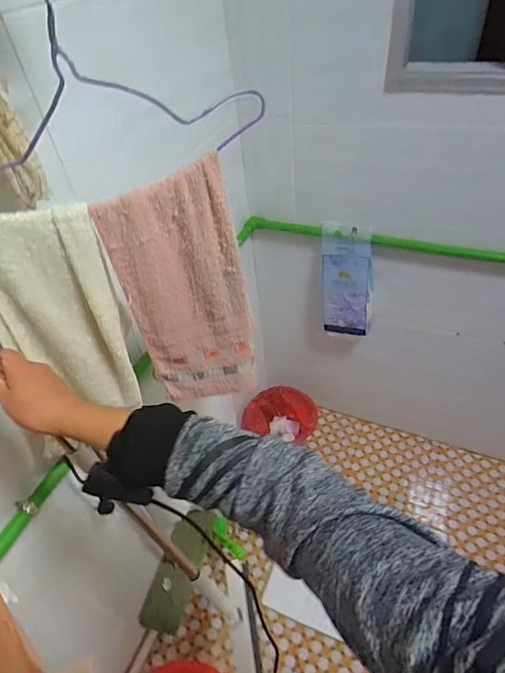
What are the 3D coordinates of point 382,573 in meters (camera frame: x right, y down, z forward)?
(0.082, 0.150, 0.265)

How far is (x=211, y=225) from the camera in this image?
51.6 cm

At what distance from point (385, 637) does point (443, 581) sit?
0.048 metres

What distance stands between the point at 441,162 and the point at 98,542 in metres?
1.416

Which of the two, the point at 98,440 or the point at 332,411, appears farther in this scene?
the point at 332,411

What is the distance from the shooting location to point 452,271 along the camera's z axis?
4.290 feet

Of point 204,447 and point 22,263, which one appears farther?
point 22,263

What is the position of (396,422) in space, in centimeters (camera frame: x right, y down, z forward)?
(59.9, 35.8, 174.0)

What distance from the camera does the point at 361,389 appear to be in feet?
5.470

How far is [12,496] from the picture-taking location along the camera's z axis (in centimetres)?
68.2

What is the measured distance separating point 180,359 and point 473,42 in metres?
1.144

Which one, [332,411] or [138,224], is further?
[332,411]

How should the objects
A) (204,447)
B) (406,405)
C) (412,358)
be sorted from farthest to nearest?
(406,405) > (412,358) > (204,447)

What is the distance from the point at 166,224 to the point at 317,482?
0.338m

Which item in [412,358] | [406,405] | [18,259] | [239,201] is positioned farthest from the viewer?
[406,405]

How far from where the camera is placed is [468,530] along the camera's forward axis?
1349mm

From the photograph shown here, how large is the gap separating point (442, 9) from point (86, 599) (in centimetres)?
179.3

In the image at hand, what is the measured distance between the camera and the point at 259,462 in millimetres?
372

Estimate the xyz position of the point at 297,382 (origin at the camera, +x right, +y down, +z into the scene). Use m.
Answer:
(0.191, 0.193, 1.774)

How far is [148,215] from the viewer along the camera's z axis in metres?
0.481

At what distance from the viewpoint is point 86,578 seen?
0.944 m

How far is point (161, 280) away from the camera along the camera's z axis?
1.763ft

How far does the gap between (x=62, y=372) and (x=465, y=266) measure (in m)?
1.143
